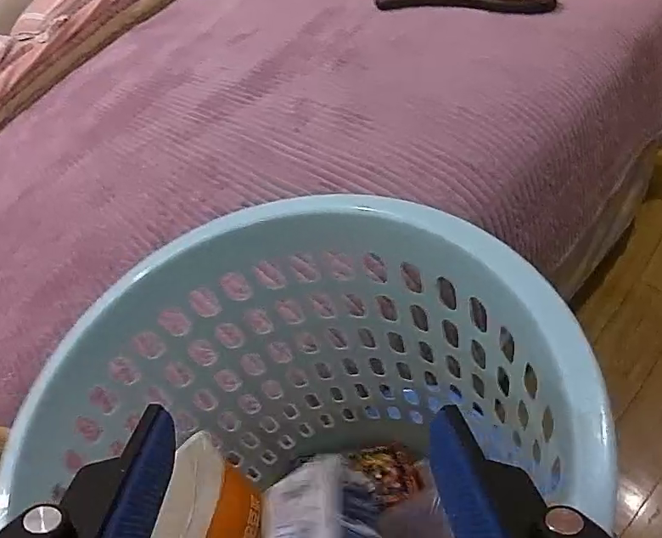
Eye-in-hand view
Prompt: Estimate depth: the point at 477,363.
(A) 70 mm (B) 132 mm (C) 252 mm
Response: (C)

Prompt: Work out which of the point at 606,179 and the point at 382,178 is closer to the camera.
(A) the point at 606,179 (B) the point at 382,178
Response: (B)

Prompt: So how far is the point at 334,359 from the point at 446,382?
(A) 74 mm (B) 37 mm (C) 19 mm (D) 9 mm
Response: (A)

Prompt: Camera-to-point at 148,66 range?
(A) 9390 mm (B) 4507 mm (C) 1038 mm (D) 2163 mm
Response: (C)

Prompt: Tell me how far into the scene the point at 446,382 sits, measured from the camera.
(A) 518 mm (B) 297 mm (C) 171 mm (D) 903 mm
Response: (B)

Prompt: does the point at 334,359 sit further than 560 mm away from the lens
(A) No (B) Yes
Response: (A)

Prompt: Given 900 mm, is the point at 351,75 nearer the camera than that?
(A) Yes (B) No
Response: (A)

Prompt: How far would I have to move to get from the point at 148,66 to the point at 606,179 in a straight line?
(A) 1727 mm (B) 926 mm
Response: (B)

